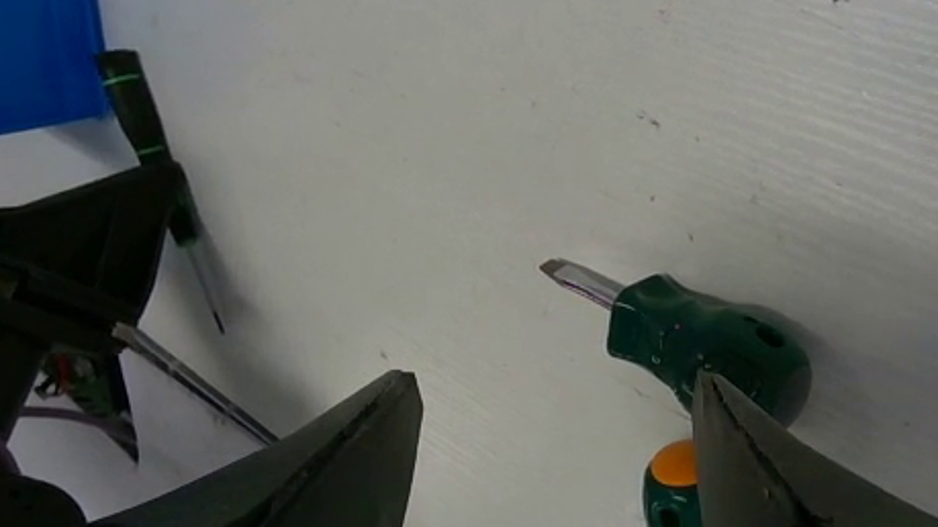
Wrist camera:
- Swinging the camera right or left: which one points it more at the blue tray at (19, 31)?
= left
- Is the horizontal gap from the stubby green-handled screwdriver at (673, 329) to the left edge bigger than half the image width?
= yes
